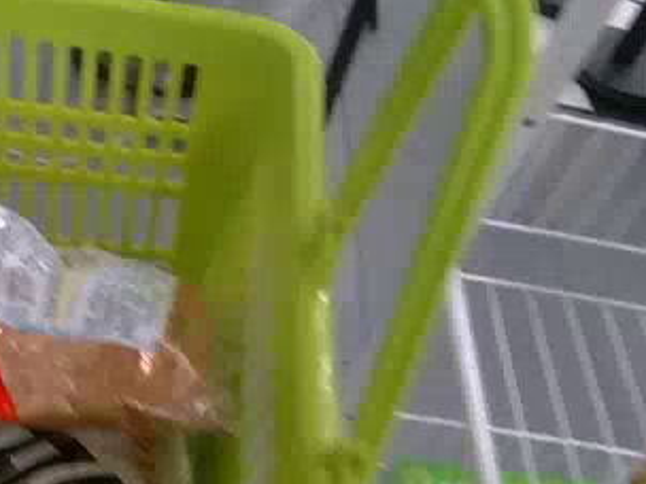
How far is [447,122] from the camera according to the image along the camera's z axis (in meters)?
1.88

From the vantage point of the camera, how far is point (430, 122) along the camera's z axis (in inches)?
73.44

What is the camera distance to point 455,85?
1.98 meters

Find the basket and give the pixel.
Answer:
(275, 111)

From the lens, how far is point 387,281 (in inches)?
57.98
